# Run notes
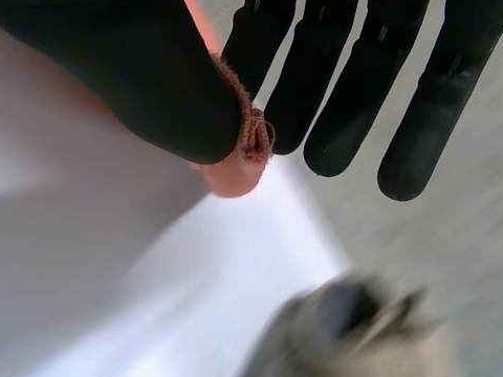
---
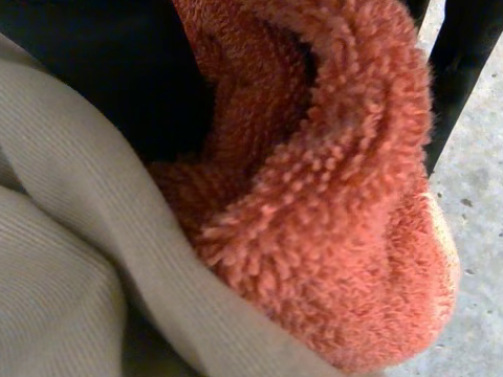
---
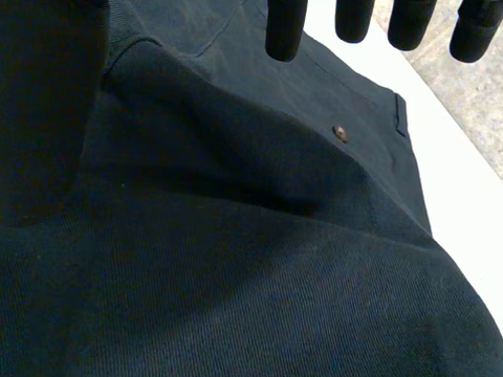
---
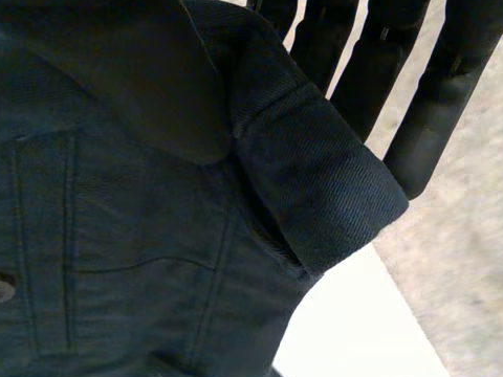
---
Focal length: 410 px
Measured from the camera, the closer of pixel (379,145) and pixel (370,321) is pixel (370,321).
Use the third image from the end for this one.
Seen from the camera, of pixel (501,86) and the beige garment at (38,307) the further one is pixel (501,86).
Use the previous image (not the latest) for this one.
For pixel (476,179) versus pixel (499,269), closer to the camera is pixel (499,269).
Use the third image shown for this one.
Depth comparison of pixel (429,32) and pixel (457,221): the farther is pixel (429,32).
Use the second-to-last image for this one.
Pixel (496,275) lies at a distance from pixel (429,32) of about 451 mm.
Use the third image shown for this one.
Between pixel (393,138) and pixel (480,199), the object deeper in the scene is pixel (480,199).
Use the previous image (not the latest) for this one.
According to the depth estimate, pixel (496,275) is 378 mm from the camera.
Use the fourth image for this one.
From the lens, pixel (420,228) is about 674 mm away.
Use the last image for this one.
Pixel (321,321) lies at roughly 496 mm from the camera.
